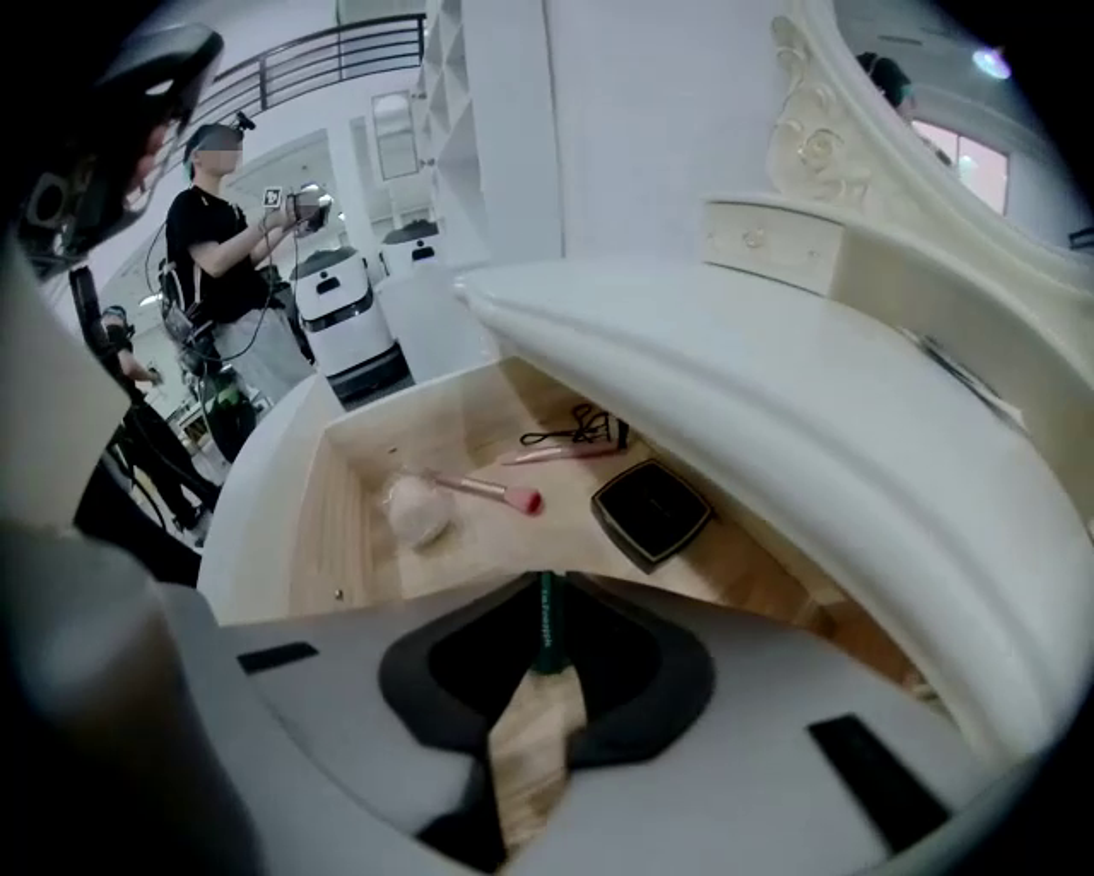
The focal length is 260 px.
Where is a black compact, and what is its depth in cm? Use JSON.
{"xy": [652, 509], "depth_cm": 16.3}
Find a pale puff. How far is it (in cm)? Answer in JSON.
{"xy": [411, 509], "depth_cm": 15.9}
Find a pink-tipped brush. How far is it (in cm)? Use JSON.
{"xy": [488, 491], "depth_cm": 19.5}
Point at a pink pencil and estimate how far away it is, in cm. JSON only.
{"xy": [556, 449], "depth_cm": 22.0}
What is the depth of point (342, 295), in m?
1.18
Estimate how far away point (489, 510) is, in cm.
18.8
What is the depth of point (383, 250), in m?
1.33
